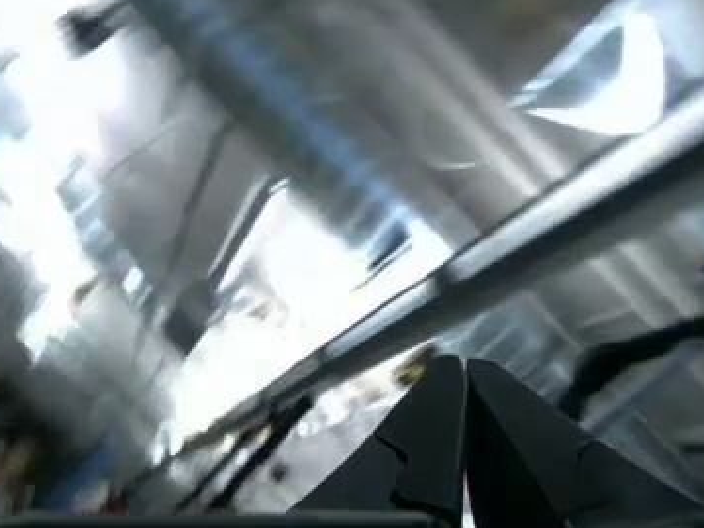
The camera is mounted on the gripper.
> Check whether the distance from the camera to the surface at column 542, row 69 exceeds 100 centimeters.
Yes
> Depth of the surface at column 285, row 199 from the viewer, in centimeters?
331.7 centimeters
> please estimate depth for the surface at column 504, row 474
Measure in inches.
2.9 inches
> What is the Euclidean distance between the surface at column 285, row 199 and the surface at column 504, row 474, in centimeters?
328.1 centimeters
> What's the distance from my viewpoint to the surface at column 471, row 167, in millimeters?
2585 millimeters
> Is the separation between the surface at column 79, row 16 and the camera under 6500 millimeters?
Yes
